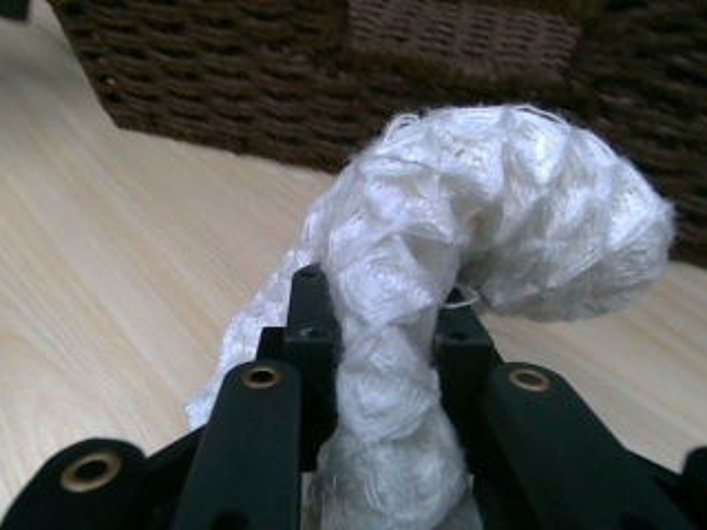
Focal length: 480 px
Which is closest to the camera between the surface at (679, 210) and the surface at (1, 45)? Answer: surface at (679, 210)
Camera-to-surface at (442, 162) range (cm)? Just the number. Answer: 8.7
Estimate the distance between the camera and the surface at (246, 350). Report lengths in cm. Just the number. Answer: 11.3
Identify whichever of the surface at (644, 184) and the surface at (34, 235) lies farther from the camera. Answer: surface at (34, 235)
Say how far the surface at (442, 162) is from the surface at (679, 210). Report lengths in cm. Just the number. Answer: 15.1
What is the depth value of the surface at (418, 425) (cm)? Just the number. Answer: 7.5
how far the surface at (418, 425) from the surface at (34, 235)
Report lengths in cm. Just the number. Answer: 21.3
